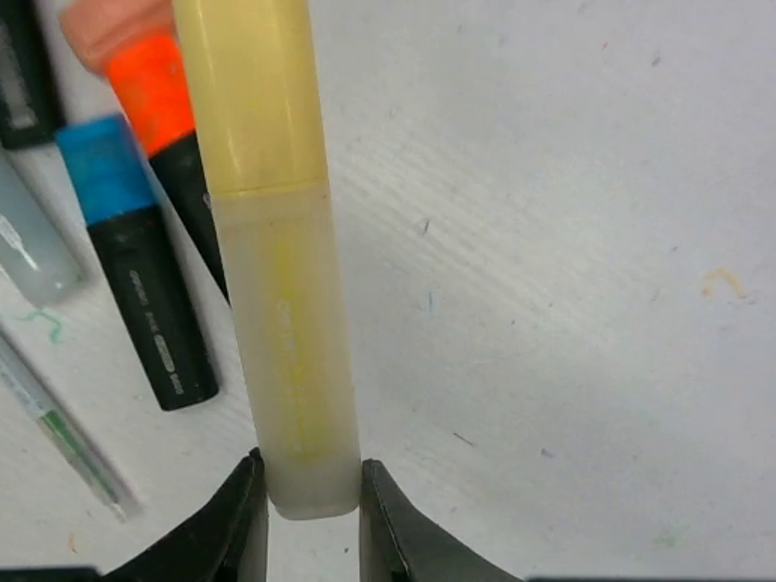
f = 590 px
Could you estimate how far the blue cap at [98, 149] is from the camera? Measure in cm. Roughly 19.9 centimetres from the viewpoint.
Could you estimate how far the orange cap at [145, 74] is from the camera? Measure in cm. Roughly 19.2 centimetres from the viewpoint.
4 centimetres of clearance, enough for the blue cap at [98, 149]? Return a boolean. true
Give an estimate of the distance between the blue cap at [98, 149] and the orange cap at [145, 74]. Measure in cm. It comes to 2.9 centimetres.
